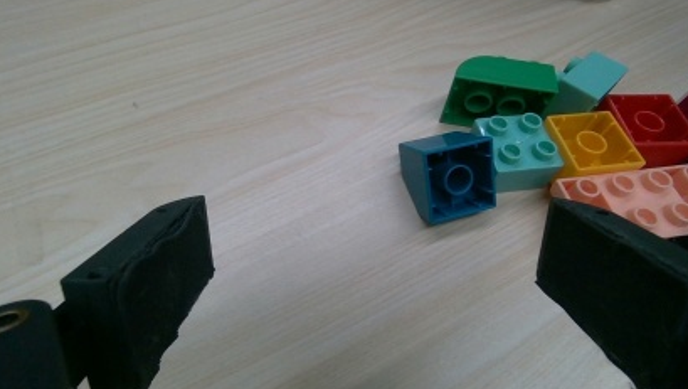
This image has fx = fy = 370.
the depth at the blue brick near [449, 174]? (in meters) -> Looks like 0.165 m.
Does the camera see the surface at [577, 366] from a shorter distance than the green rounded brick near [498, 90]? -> yes
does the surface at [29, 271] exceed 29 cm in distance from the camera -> no
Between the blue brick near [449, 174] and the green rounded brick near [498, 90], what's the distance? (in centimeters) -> I'd say 5.5 cm.
